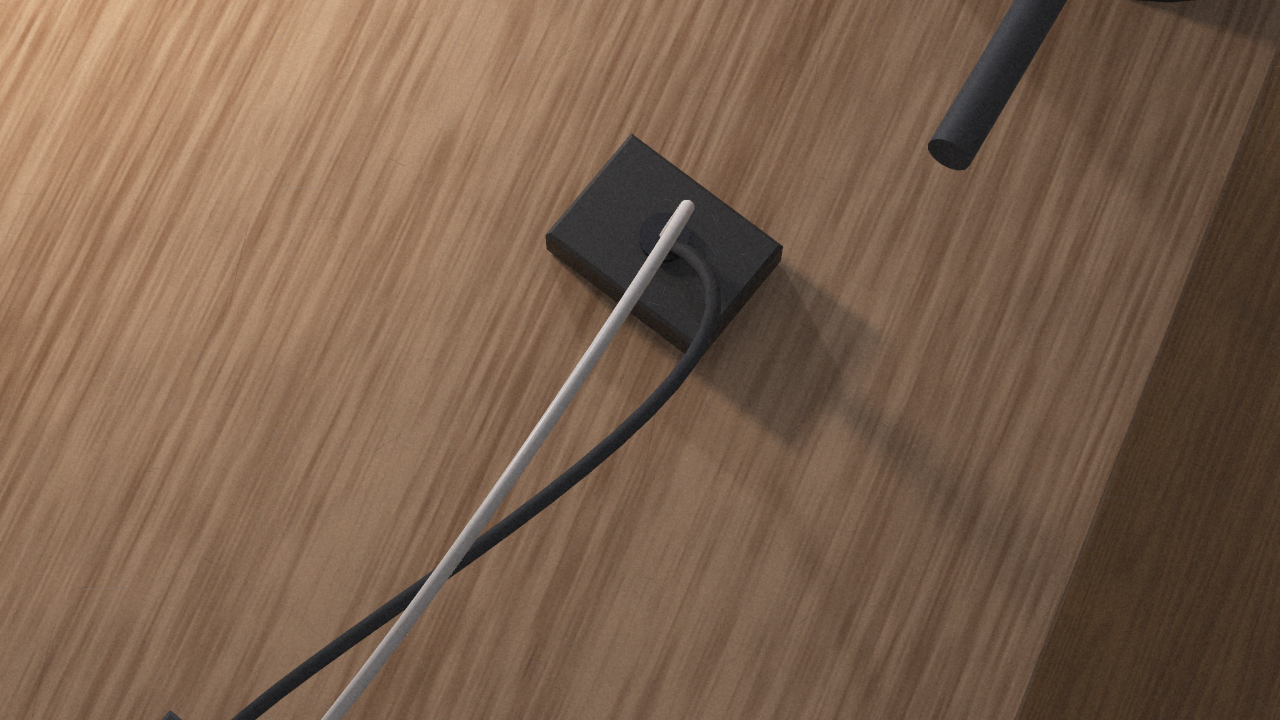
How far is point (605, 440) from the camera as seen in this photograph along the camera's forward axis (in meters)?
1.39

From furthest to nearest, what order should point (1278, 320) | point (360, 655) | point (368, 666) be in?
point (1278, 320)
point (360, 655)
point (368, 666)

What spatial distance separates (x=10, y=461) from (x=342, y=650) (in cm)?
26.3

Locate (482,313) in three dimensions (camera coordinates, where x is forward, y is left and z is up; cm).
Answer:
(159.5, 7.9, 2.3)

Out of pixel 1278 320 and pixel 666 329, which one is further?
pixel 1278 320

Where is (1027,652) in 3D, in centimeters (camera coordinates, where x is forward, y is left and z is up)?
(154.7, -18.9, -14.3)

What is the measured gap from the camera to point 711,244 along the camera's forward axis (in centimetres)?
157.8

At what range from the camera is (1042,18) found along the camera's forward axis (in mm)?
1504

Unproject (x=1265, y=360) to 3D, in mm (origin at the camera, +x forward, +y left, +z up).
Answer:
(2543, -501, 0)

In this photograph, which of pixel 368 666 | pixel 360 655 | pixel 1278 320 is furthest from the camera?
pixel 1278 320

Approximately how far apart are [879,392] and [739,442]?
0.07 meters

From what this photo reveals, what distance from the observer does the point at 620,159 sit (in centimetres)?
159.1

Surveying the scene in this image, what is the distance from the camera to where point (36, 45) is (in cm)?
163.5

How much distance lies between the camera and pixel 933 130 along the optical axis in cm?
162.4

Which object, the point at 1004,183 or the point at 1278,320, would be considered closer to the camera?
the point at 1004,183

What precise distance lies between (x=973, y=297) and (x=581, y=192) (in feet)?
0.67

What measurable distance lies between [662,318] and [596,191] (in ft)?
0.24

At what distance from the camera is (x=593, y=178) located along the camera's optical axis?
158.9cm

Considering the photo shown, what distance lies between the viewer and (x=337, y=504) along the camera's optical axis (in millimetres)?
1567

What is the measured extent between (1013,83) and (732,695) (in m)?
0.32

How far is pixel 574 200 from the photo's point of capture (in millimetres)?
1586

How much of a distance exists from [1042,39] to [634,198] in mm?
221

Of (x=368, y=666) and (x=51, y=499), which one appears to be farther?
(x=51, y=499)
